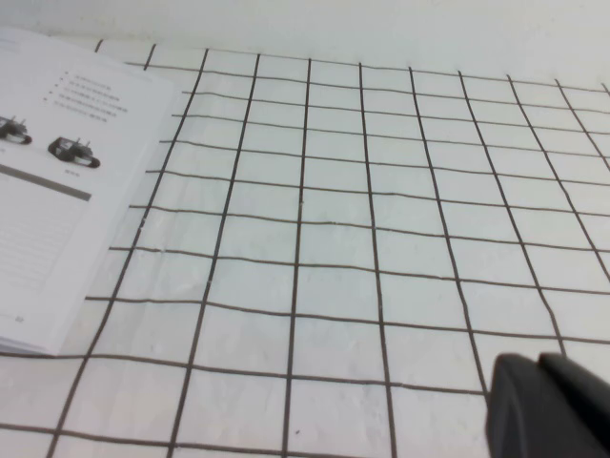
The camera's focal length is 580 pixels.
(1) the depth at point (114, 148)?
Solution: ~390 mm
(2) Pick the farther one: point (579, 244) or point (267, 443).
Solution: Point (579, 244)
(3) camera to point (520, 300) longer than camera to point (198, 409)? (yes/no)
Solution: Yes
